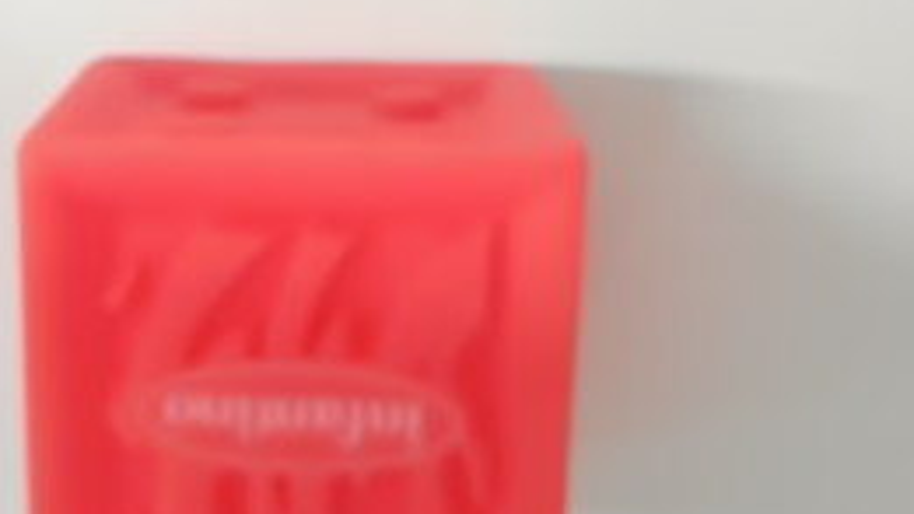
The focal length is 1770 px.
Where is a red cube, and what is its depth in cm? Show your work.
Pixel: (302, 270)
Edges: (25, 352), (571, 363)
Size in the image = √((571 - 25)² + (363 - 352)²) = 546 px
Physical size ≈ 5.3 cm
Distance from the camera = focal length × physical size / size in the image = 1770 × 5.3 / 546 = 17.2 cm
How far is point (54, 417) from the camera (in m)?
0.173
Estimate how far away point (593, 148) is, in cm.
21.8
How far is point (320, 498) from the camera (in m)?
0.175
